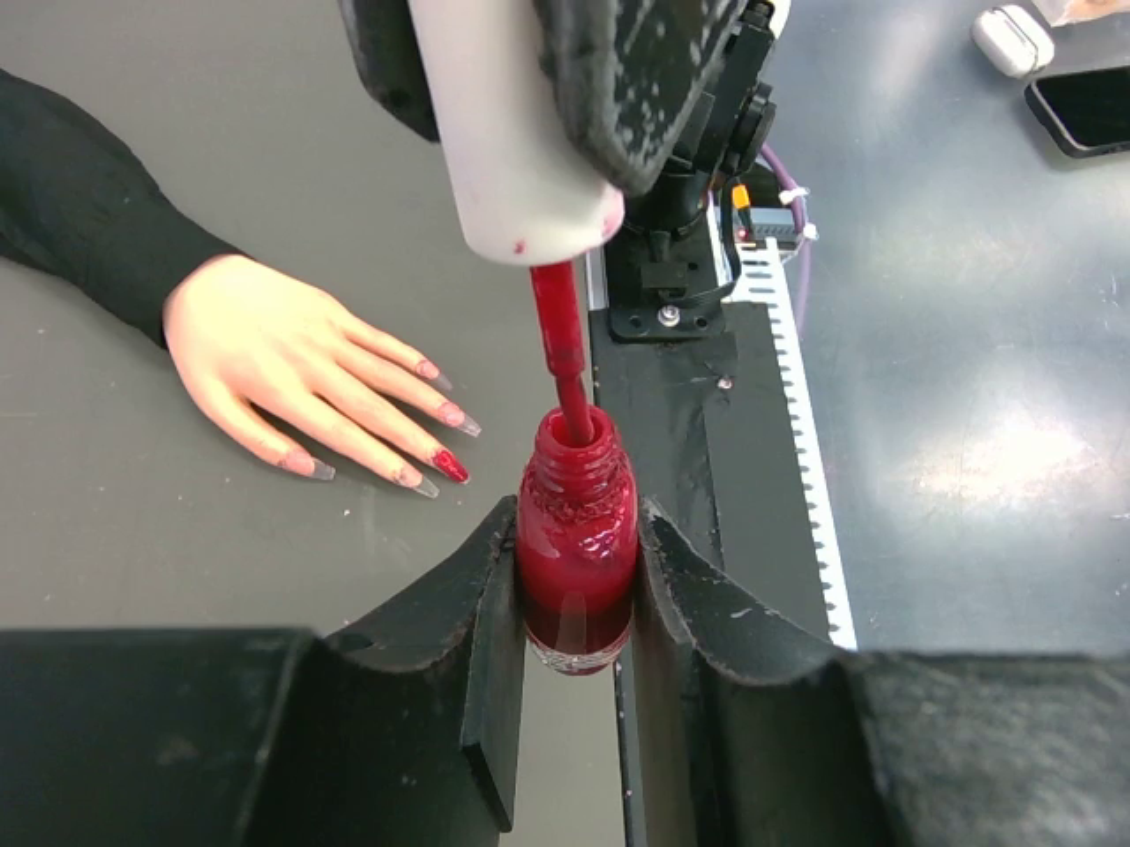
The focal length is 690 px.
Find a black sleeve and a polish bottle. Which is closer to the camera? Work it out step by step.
Black sleeve: at (89, 219), depth ≈ 34.6 cm
Polish bottle: at (578, 510), depth ≈ 10.1 cm
Comparison: 10.1 < 34.6
Answer: polish bottle
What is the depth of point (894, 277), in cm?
45.7
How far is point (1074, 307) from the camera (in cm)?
46.7
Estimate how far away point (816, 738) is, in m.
0.039
